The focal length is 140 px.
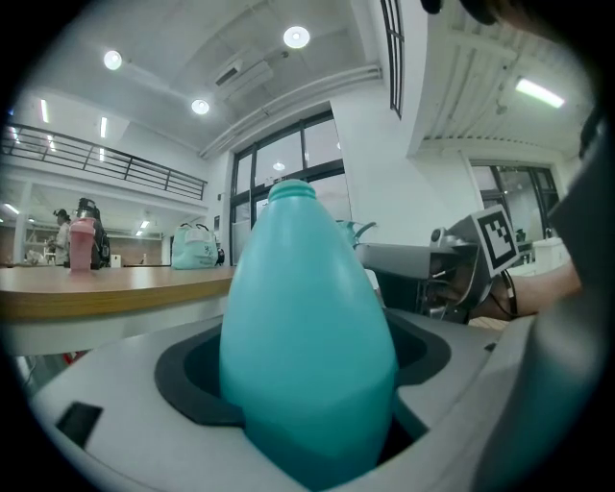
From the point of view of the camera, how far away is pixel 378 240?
116.6cm
